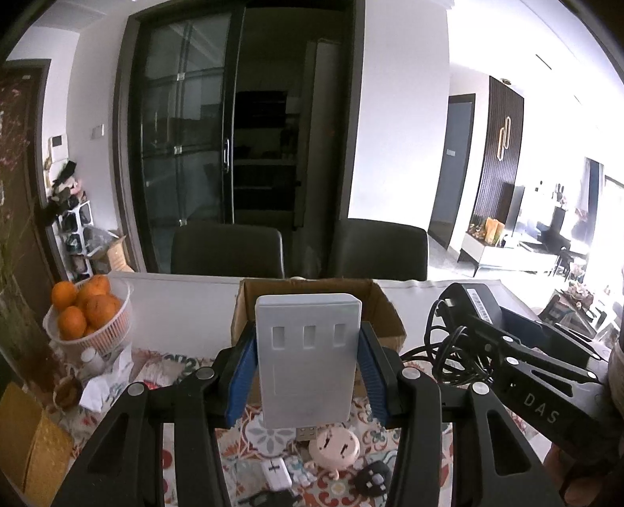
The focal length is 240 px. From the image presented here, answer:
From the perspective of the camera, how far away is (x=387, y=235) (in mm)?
876

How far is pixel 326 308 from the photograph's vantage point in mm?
105

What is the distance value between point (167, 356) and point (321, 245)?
148.7cm

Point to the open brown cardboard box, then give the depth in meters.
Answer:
(384, 313), 0.376 meters

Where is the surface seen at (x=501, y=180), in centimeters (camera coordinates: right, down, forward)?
(228.5, -91.2, 218.6)

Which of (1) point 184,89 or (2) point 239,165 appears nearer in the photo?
(1) point 184,89

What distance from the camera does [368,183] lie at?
1421 mm

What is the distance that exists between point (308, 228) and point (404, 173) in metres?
0.77

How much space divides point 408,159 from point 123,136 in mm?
1872

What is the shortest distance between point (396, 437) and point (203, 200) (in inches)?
63.28

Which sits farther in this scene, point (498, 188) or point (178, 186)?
point (498, 188)

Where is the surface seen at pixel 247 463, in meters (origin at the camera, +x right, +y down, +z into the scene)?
(-0.091, 0.295, 0.240)

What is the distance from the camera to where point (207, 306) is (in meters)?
0.55

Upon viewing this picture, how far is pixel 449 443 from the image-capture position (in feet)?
0.86

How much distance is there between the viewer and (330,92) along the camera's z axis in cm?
133.8

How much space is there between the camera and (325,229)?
69.26 inches

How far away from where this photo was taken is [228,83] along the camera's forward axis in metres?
1.14

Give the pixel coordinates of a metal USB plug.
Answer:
[307,434]
